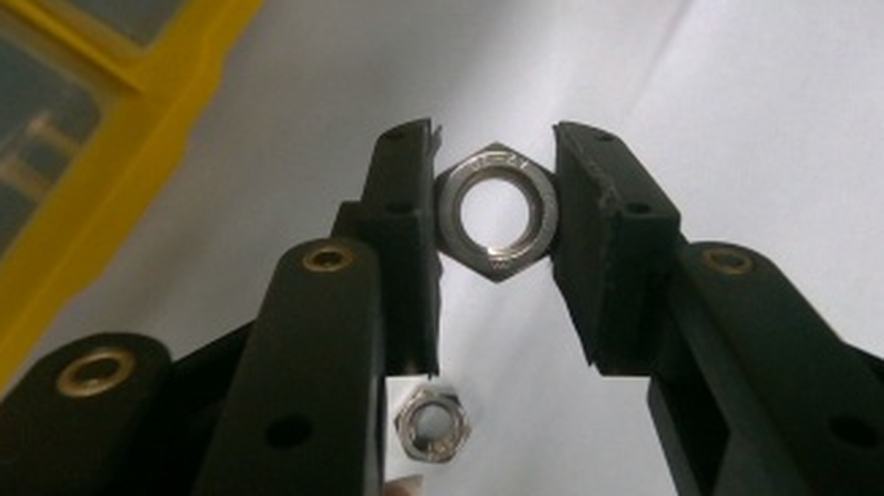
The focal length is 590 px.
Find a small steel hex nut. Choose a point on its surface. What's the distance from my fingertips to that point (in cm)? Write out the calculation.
Where the fingertips would meet: pixel (487, 202), depth ≈ 10.8 cm
Small steel hex nut: pixel (429, 448), depth ≈ 18.3 cm
Ahead = object depth − fingertip depth = 18.3 − 10.8 = 7.5 cm
Right of the fingertips ≈ -1.4 cm
Down from the fingertips ≈ 7.3 cm
Total distance = √(ahead² + right² + down²) = √(7.5² + (-1.4)² + 7.3²) = 10.6 cm
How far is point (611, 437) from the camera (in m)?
0.189
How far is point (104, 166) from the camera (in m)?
0.170
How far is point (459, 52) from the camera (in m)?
0.202
